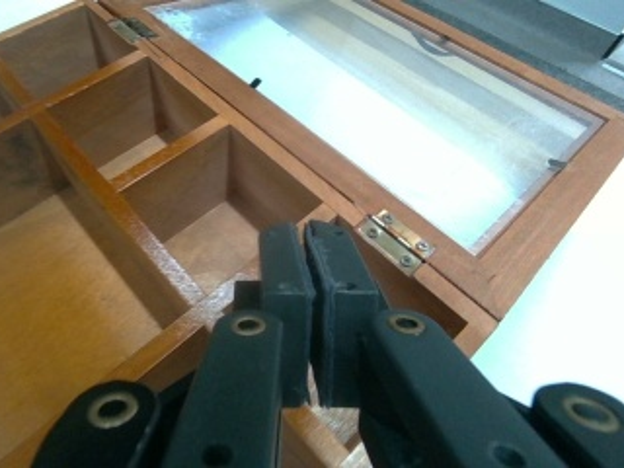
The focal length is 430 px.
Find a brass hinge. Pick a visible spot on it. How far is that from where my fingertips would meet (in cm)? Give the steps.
Where the fingertips would meet: pixel (296, 258), depth ~ 11.2 cm
Brass hinge: pixel (392, 238), depth ~ 15.1 cm
Ahead = object depth - fingertip depth = 15.1 - 11.2 = 3.9 cm
Right of the fingertips ~ 3.8 cm
Down from the fingertips ~ -0.5 cm
Straight-line distance = sqrt(ahead**2 + right**2 + down**2) = sqrt(3.9**2 + 3.8**2 + (-0.5)**2) = 5.5 cm
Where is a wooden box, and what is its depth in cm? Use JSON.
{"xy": [78, 168], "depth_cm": 16.8}
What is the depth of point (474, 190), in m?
0.23
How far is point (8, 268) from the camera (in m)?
0.20
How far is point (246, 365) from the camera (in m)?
0.06
